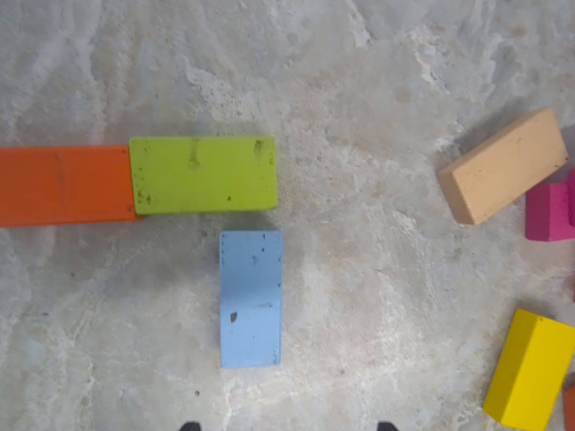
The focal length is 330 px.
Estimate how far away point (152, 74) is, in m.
0.146
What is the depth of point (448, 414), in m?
0.192
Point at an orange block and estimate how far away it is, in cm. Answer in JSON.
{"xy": [49, 185], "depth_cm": 13.3}
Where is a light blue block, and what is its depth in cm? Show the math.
Pixel: (251, 299)
Opposite edges: (251, 230), (251, 367)
Size in the image = 367 − 230 = 137 px
Real size ≈ 6.0 cm
Depth = focal length × real size ÷ size in the image = 330 × 6.0 ÷ 137 = 14.5 cm
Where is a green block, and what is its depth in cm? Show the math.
Pixel: (202, 175)
Opposite edges: (132, 176), (276, 171)
Size in the image = √((276 − 132)² + (176 − 171)²) = 144 px
Real size ≈ 6.1 cm
Depth = focal length × real size ÷ size in the image = 330 × 6.1 ÷ 144 = 14.0 cm
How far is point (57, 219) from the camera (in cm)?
13.5
